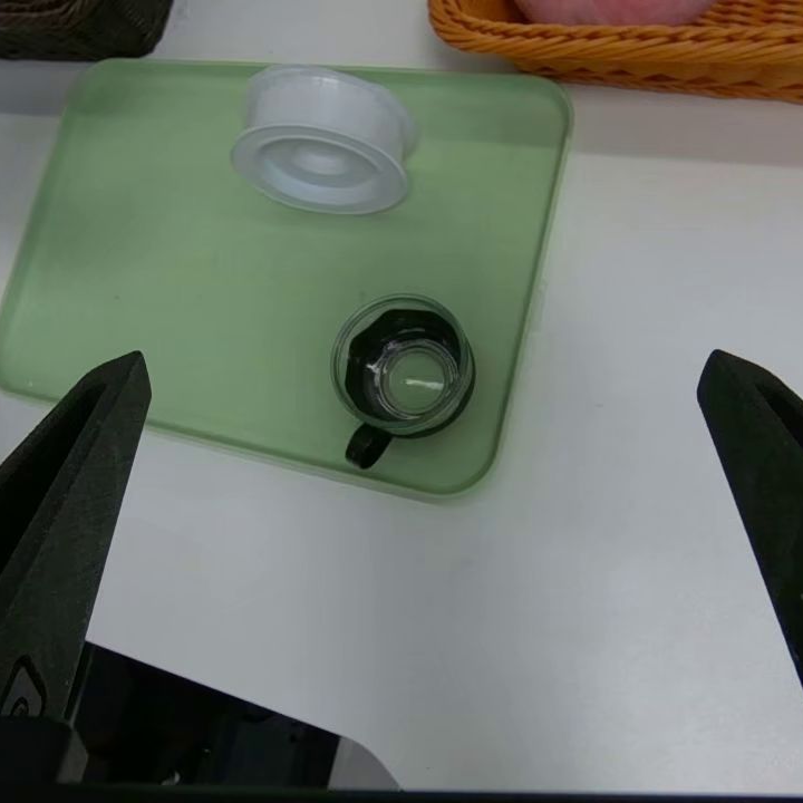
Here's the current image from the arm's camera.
So the gripper opens to 60 millimeters. Is the white container at pixel x=326, y=143 narrow enough for it? Answer in JSON. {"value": false}
The cup stays where it is. Does the white container at pixel x=326, y=143 need to move up or down in the image to get there? Answer in JSON. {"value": "down"}
